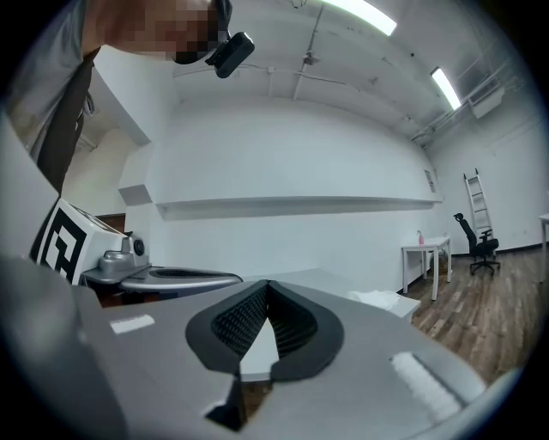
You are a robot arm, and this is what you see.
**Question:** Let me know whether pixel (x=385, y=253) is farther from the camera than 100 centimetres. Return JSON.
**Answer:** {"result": true}

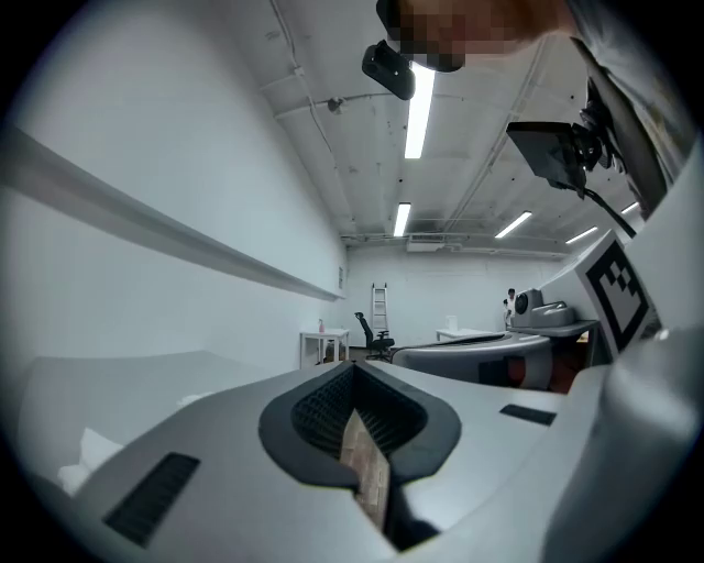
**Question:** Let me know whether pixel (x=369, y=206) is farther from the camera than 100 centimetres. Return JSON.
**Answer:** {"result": true}

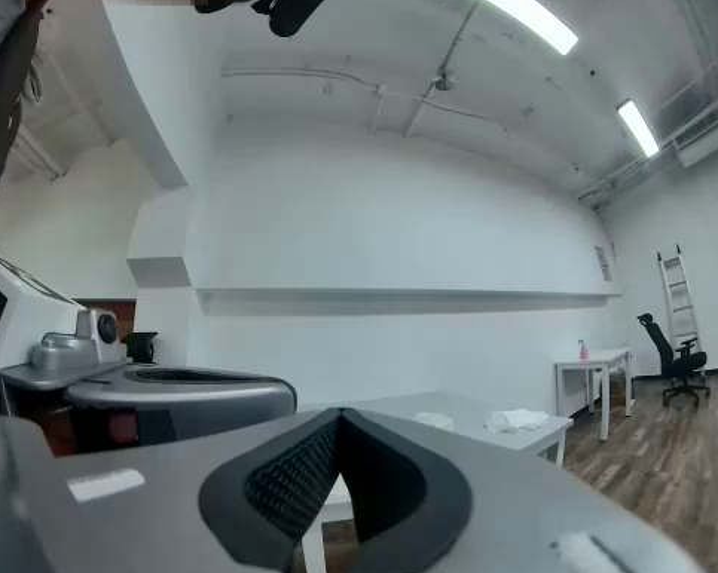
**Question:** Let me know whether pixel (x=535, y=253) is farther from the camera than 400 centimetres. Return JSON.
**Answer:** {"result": false}

